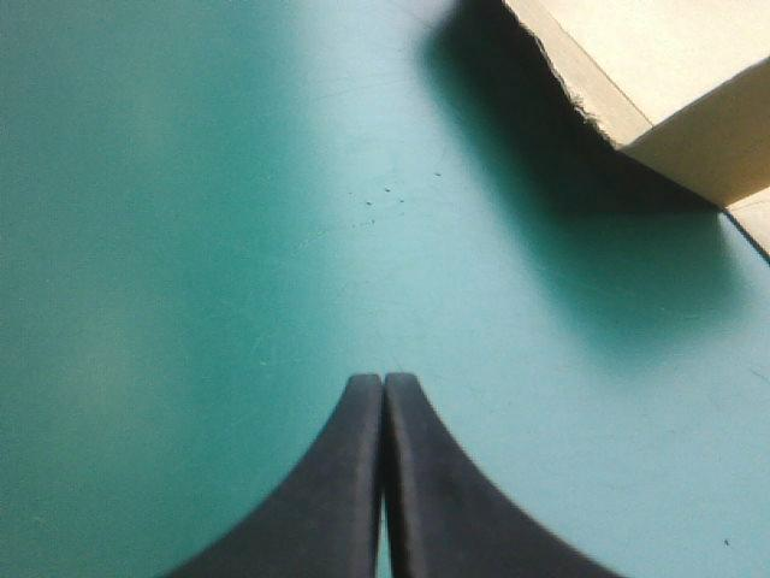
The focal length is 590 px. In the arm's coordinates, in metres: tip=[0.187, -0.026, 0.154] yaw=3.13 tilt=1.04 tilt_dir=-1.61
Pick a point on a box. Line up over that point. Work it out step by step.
Box: at (674, 84)
Going straight down, the gripper lands at: (379, 542)
Gap right in the picture ≈ 0.172 m
Gap up in the picture ≈ 0.235 m
Picture right, in the arm's axes = (cos(yaw), sin(yaw)) = (cos(3.13), sin(3.13)) = (-1.000, 0.012)
Picture up, in the arm's axes = (-sin(yaw), cos(yaw)) = (-0.012, -1.000)
Move = gap right × picture right + gap up × picture up = 0.172 × (-1.000, 0.012) + 0.235 × (-0.012, -1.000) = (-0.175, -0.233) m
Target = tip + move = (0.187, -0.026) + (-0.175, -0.233) = (0.012, -0.259) m
Distance to move = √((-0.175)² + (-0.233)²) = 0.291 m
Lined up already (within 0.02 m)? 0.291 ≥ 0.02, so no
